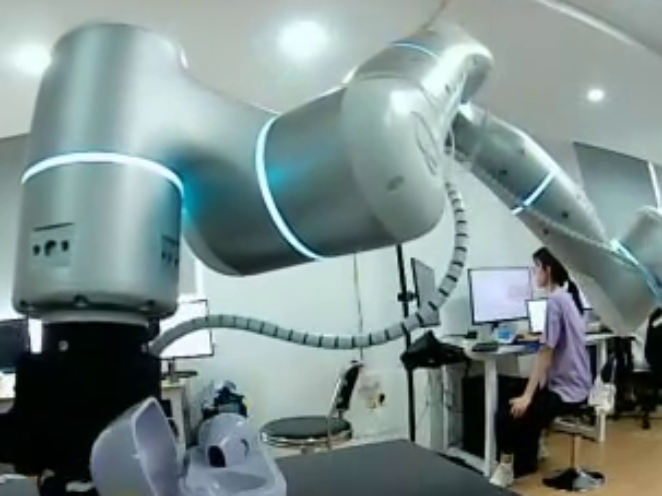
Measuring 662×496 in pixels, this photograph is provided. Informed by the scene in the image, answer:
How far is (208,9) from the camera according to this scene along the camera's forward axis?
1994 millimetres

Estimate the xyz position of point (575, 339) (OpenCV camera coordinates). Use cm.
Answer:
(118.4, 36.6, 194.6)

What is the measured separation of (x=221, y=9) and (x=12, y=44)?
1064 mm

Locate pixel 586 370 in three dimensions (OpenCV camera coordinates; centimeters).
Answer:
(128.0, 51.3, 195.3)

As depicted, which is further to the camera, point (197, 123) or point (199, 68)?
point (199, 68)

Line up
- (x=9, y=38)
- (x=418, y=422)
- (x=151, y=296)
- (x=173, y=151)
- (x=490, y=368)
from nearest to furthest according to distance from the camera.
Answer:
(x=151, y=296) → (x=173, y=151) → (x=9, y=38) → (x=490, y=368) → (x=418, y=422)

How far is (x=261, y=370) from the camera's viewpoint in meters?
2.853

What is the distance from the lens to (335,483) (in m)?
0.532

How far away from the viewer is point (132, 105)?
0.741 feet

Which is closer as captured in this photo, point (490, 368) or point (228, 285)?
point (490, 368)

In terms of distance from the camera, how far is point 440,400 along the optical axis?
2854 millimetres

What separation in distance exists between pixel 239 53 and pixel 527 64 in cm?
185.3

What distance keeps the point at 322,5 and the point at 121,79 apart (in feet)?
7.267

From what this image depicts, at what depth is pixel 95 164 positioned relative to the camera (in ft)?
0.674

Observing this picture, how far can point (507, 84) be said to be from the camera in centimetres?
303.0

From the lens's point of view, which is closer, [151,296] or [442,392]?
[151,296]

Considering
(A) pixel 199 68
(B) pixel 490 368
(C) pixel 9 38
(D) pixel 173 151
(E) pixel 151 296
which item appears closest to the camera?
(E) pixel 151 296

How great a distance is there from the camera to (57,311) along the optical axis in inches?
7.66

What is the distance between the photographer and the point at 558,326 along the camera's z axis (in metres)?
1.966

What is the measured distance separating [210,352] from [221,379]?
32.0 cm

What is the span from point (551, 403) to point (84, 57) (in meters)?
2.331

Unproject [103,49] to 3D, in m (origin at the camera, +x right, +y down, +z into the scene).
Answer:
(-0.123, -0.123, 0.230)
